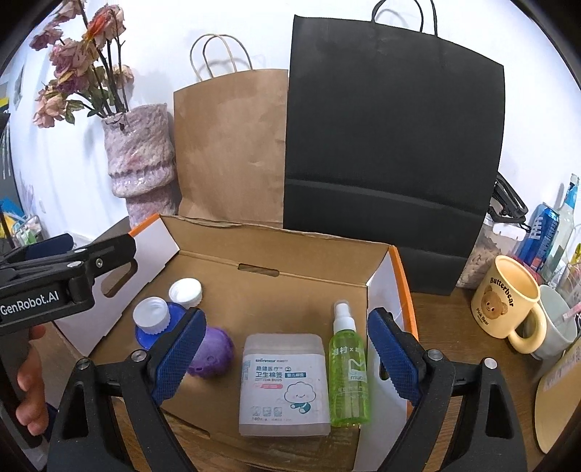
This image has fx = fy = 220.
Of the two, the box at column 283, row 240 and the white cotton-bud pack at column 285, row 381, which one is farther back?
the box
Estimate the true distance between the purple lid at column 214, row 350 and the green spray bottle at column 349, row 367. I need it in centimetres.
11.3 cm
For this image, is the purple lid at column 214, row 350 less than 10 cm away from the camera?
no
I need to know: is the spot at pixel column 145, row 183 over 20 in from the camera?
no
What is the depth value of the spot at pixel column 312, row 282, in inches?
11.0 in
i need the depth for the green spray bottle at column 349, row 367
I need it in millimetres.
152 mm
